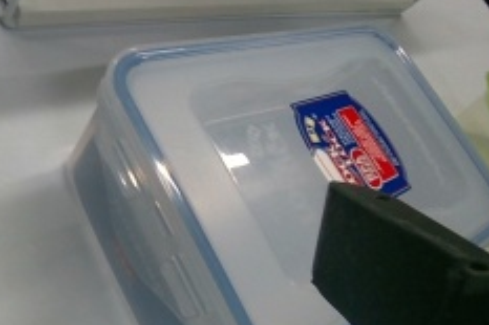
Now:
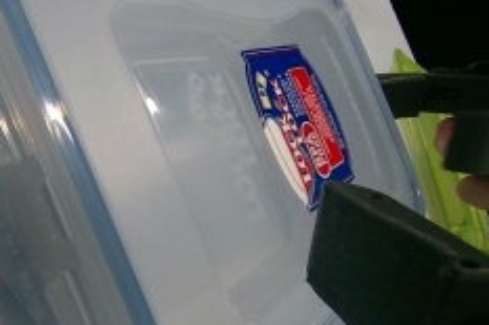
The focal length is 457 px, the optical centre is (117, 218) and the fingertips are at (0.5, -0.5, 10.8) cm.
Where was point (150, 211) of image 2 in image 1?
[226, 219]
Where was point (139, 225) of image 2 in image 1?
[219, 227]
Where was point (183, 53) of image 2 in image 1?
[242, 111]
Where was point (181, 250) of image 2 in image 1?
[251, 241]
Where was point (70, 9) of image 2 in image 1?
[166, 99]
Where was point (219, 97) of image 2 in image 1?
[273, 139]
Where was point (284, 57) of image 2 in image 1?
[332, 102]
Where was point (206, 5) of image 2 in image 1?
[263, 76]
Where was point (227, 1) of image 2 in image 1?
[281, 69]
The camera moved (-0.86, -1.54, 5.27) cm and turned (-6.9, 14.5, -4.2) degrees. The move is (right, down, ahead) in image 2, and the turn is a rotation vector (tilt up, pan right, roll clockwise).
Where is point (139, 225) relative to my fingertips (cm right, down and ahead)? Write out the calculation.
Match in image 1: (219, 227)
Lens distortion: small
Without the rotation = (219, 227) rotated by (6.9, -14.5, 4.2) degrees = (103, 175)
Parallax in y = 175 - 225 = -50 px
Pixels from centre = 175 - 218 = -43 px
Depth = (focal length * move down - pixels from centre * move ahead) / parallax = (457 * (-1.54) - (-43) * 5.27) / (-50) = (-703.78 - (-226.61)) / (-50) = -477.17 / (-50) = 9.5 cm
Right of the camera = (x - centre x) * depth / focal length = (139 - 117) * 9.5 / 457 = 0.5 cm
Down from the camera = (y - centre y) * depth / focal length = (225 - 218) * 9.5 / 457 = 0.1 cm
Offset = (right, down, depth) - fingertips = (0.5, 0.1, 9.5) - (0.5, -0.5, 10.8) = (0.0, 0.6, -1.3) cm
Between the fingers? yes
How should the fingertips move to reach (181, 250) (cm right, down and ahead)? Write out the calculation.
Match in image 1: (251, 241)
Lens distortion: small
Without the rotation = (251, 241) rotated by (6.9, -14.5, 4.2) degrees = (132, 191)
Parallax in y = 191 - 250 = -59 px
Pixels from centre = 191 - 218 = -27 px
Depth = (focal length * move down - pixels from centre * move ahead) / parallax = (457 * (-1.54) - (-27) * 5.27) / (-59) = (-703.78 - (-142.29)) / (-59) = -561.49 / (-59) = 9.5 cm
Right of the camera = (x - centre x) * depth / focal length = (181 - 117) * 9.5 / 457 = 1.3 cm
Down from the camera = (y - centre y) * depth / focal length = (250 - 218) * 9.5 / 457 = 0.7 cm
Offset = (right, down, depth) - fingertips = (1.3, 0.7, 9.5) - (0.5, -0.5, 10.8) = (0.8, 1.2, -1.3) cm
Between the fingers? yes
